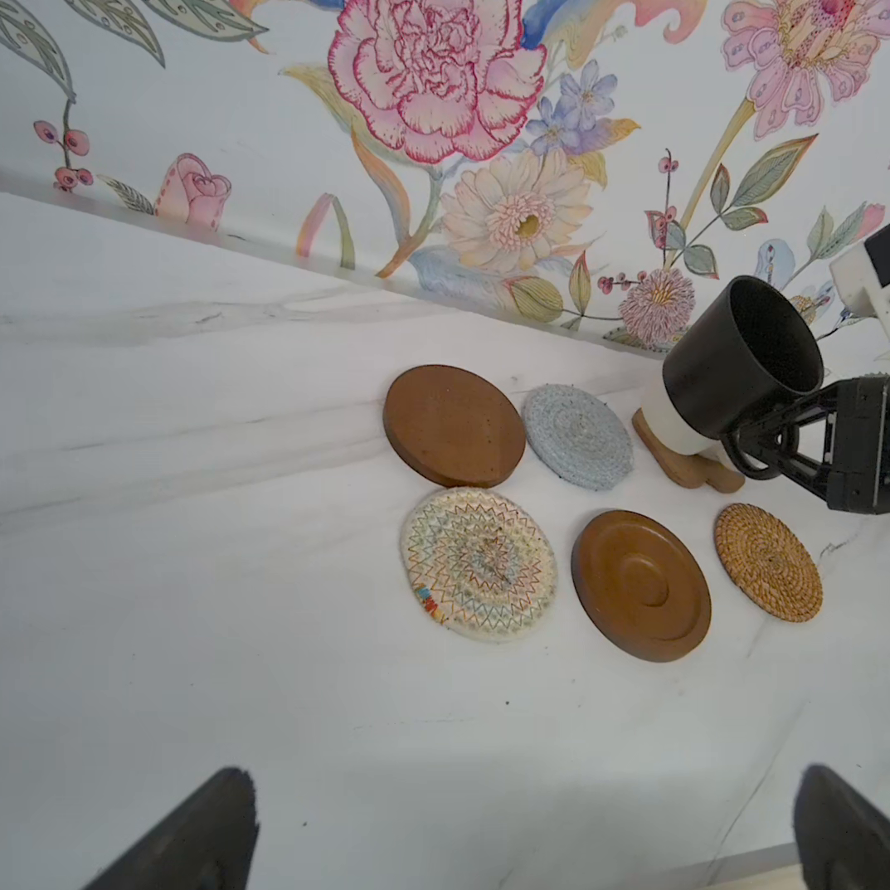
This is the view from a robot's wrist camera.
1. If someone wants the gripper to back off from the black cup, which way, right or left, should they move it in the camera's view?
Left.
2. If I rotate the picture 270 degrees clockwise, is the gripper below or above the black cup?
Below.
